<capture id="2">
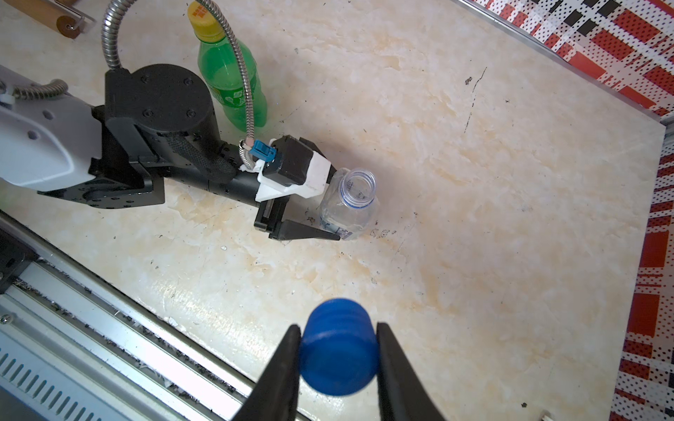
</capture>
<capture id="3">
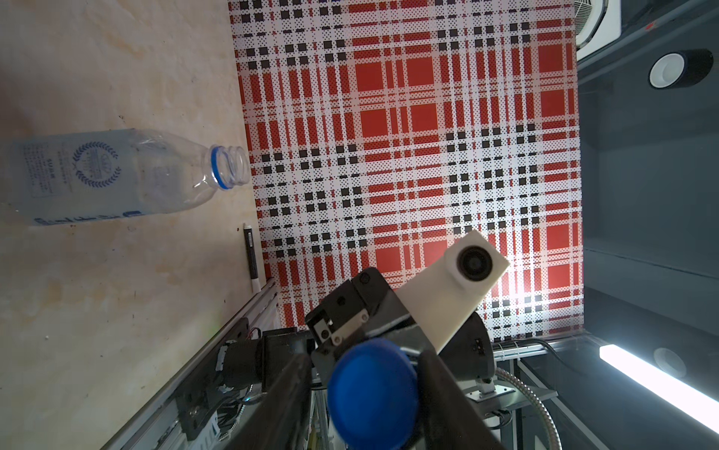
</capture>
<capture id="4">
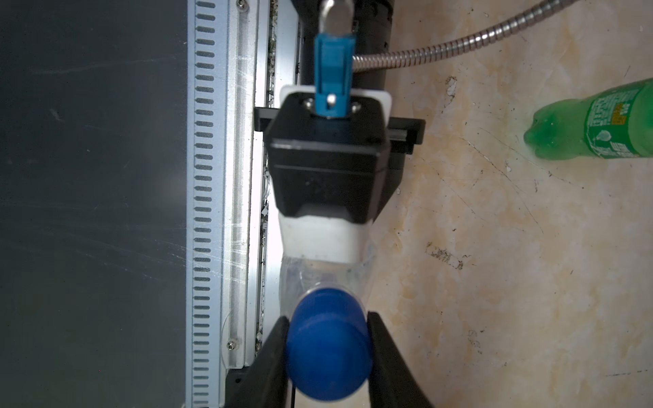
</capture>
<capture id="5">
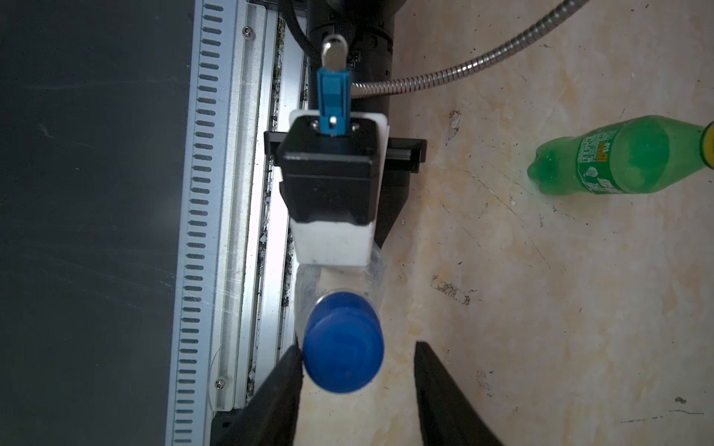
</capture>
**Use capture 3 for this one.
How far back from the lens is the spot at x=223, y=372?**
The spot at x=223, y=372 sits about 37.3 cm away.

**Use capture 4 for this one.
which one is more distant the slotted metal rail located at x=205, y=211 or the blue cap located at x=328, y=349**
The slotted metal rail is deeper.

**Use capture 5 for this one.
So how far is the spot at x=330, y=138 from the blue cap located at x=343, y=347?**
About 6.9 cm, straight-line.

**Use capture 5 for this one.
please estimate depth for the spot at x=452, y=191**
It's 30.2 cm away.

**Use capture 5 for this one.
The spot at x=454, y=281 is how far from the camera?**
It's about 31.1 cm away.

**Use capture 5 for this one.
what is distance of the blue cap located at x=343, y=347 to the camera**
It's 9.1 cm away.

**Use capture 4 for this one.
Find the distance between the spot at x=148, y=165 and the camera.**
Approximately 24.6 cm.

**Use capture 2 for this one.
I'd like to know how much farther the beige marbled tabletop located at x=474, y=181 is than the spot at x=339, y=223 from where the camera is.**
By about 13.2 cm.

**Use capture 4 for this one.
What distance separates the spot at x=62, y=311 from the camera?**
The camera is 25.8 cm from the spot at x=62, y=311.

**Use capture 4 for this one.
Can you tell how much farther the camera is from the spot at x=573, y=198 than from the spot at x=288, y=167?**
24.0 cm, approximately.

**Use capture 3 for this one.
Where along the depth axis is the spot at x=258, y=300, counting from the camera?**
Its depth is about 57.8 cm.

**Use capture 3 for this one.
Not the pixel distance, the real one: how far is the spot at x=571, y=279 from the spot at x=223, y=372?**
Roughly 91.7 cm in a straight line.

